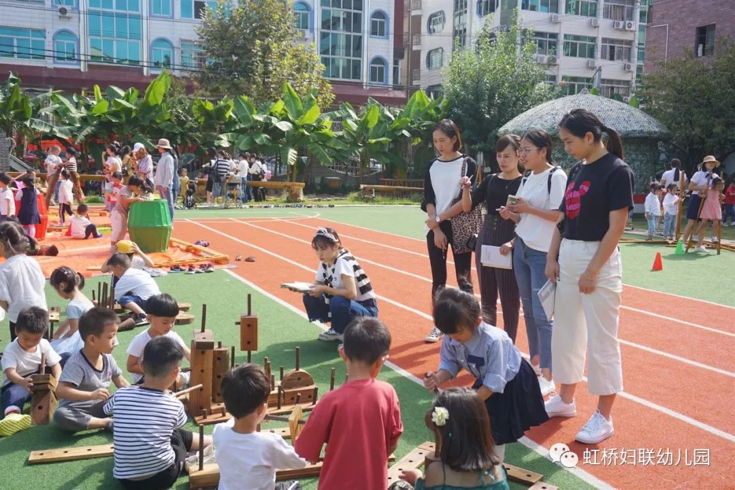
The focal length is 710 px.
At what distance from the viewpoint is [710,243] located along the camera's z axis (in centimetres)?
1527

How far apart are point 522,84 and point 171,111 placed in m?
15.0

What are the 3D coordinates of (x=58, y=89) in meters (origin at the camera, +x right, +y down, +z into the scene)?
(-17.19, -8.66, 39.44)

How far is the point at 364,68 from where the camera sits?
4812 cm

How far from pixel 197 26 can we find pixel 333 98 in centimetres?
962

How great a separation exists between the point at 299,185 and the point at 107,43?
22.0 metres

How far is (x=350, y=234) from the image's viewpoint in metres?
16.4

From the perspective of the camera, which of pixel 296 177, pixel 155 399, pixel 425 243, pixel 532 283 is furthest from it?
pixel 296 177

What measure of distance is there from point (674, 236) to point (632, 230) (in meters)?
2.42

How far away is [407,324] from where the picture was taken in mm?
7734

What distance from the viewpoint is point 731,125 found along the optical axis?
22.9 metres

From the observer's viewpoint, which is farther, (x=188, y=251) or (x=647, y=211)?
(x=647, y=211)

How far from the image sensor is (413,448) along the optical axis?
14.5ft

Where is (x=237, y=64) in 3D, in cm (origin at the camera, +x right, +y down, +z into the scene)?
(-626, -865, 3400)

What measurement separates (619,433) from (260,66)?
30102mm

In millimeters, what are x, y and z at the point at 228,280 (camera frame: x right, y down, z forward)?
(-2001, 504, 10180)

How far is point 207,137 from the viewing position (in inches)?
1106

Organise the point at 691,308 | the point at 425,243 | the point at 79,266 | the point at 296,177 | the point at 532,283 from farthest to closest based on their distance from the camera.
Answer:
the point at 296,177 → the point at 425,243 → the point at 79,266 → the point at 691,308 → the point at 532,283

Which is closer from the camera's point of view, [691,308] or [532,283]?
[532,283]

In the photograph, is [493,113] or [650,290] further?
[493,113]

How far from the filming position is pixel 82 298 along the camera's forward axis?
6.12m

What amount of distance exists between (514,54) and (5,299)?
29.9m

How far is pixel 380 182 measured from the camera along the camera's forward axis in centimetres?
3159
